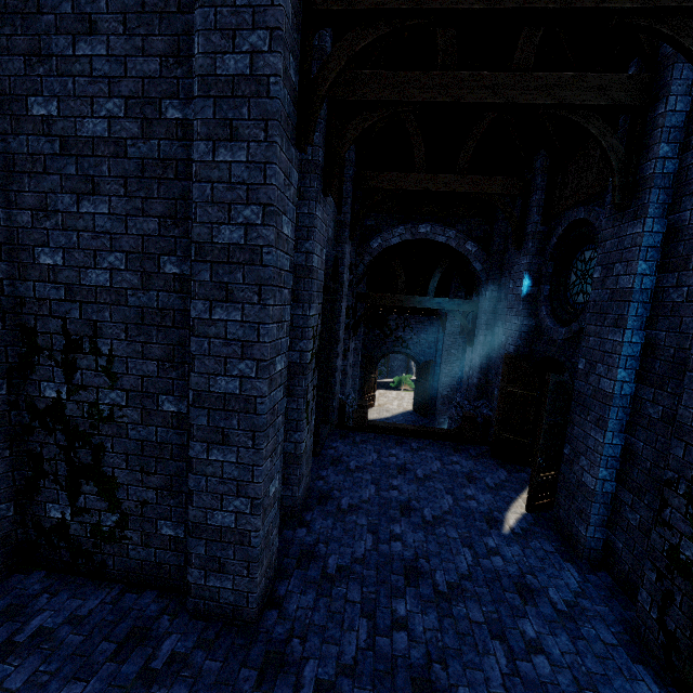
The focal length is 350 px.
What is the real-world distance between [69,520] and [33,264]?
3.12m

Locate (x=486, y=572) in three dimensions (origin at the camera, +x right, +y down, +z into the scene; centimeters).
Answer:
(200, 322, 495)

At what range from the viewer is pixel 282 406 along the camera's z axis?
417cm

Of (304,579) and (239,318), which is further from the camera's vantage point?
(304,579)

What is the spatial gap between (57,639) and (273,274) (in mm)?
4373

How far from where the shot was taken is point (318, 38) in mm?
4770

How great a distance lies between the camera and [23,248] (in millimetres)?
3912

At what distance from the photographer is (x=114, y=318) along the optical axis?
3.90 metres

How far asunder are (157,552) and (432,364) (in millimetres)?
17650

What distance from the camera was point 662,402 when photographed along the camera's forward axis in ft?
14.4

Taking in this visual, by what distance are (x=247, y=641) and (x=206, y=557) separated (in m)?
0.97

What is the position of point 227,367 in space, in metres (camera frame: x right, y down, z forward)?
(-1.20, 0.21, 3.51)

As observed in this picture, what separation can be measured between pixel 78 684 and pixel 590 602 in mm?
5850

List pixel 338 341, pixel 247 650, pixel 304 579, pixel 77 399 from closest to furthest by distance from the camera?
pixel 247 650, pixel 77 399, pixel 304 579, pixel 338 341

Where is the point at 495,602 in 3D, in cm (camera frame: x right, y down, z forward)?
(191, 329, 445)

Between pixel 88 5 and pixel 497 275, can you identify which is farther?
pixel 497 275

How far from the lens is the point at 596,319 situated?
17.9ft

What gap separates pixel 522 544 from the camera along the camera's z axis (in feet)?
18.4

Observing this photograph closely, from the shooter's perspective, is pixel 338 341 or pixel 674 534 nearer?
pixel 674 534

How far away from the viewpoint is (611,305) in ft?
16.8

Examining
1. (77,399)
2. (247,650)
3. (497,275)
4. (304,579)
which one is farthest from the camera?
(497,275)

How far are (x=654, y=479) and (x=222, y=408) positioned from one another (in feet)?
17.6

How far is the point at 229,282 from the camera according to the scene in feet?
11.1
